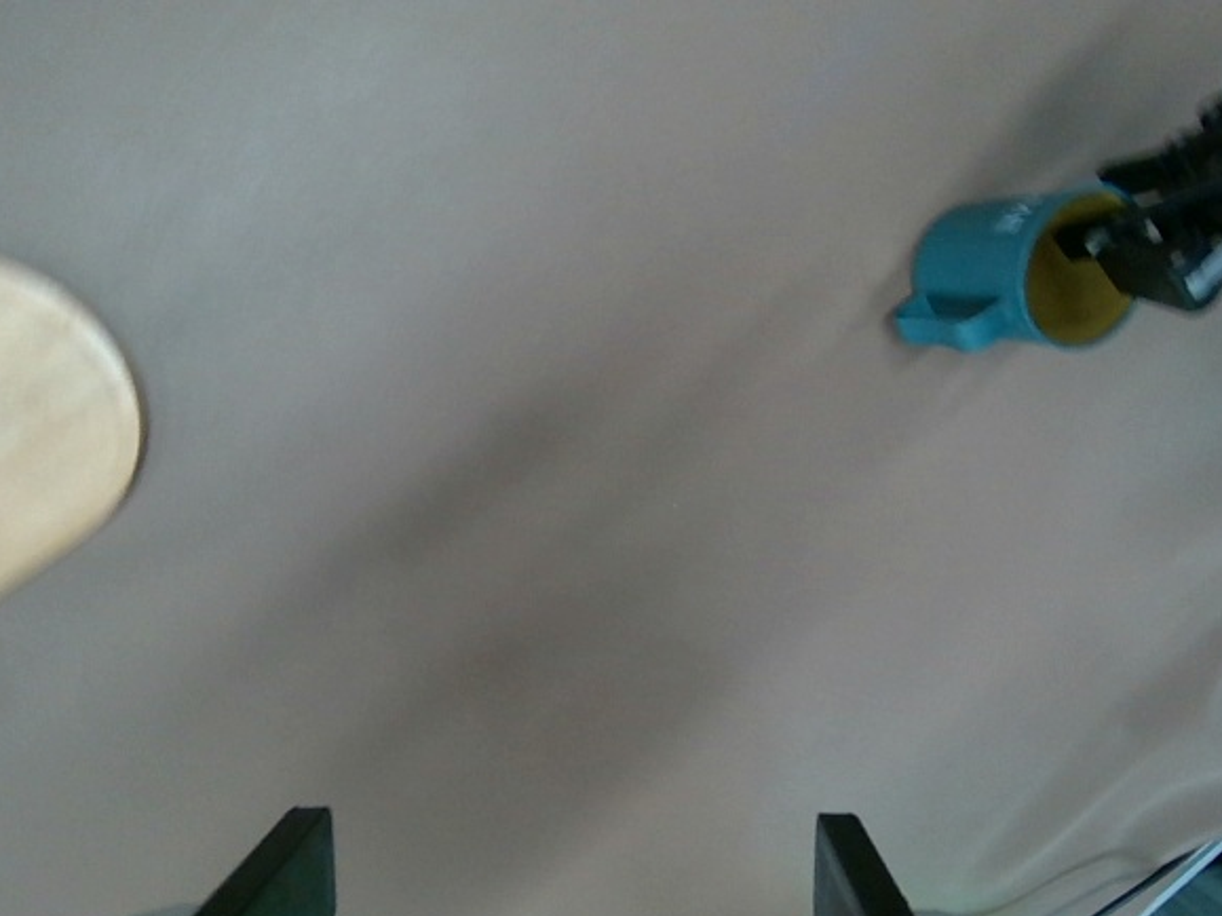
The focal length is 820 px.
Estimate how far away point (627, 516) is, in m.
0.472
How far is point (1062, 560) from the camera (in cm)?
58.2
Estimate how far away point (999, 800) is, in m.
0.634
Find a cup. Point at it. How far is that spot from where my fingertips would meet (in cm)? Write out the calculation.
Where the fingertips would meet: at (577, 824), depth ~ 16.4 cm
Cup: at (995, 279), depth ~ 41.9 cm
Forward = object depth - fingertip depth = 41.9 - 16.4 = 25.5 cm
Right of the fingertips ~ 19.9 cm
Down from the fingertips ~ -18.4 cm
Total distance = sqrt(forward**2 + right**2 + down**2) = sqrt(25.5**2 + 19.9**2 + (-18.4)**2) = 37.2 cm
